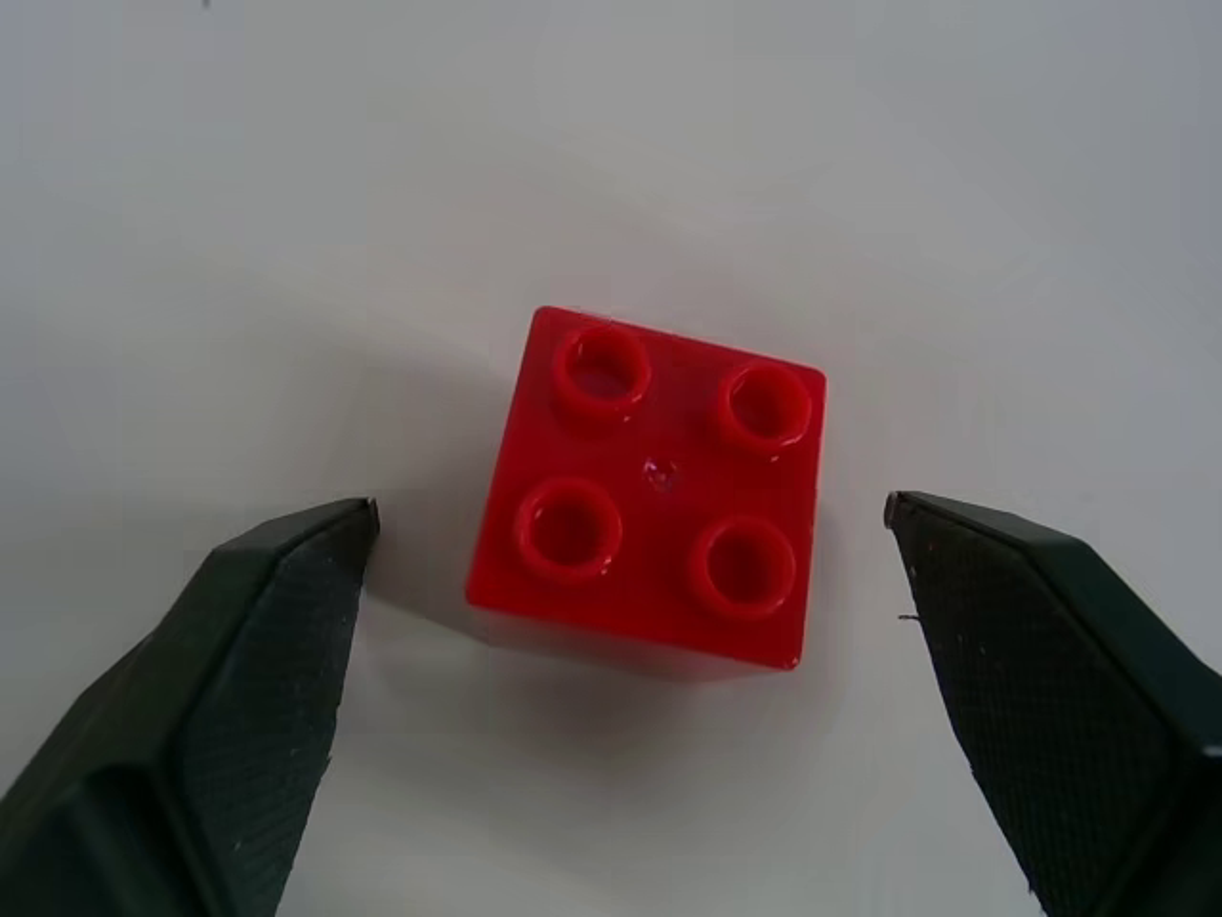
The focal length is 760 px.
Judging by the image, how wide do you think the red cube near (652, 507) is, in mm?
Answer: 37 millimeters.
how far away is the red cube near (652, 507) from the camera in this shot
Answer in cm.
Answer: 8.6 centimeters.
